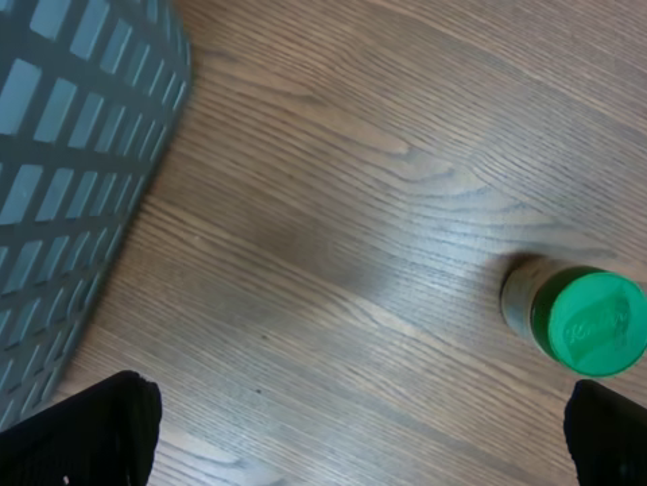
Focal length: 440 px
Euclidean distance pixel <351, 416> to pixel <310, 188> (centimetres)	18.5
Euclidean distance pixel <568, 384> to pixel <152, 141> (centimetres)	36.3
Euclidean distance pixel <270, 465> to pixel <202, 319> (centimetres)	13.1
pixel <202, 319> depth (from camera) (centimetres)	35.3
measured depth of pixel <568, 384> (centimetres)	33.8
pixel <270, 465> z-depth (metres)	0.358
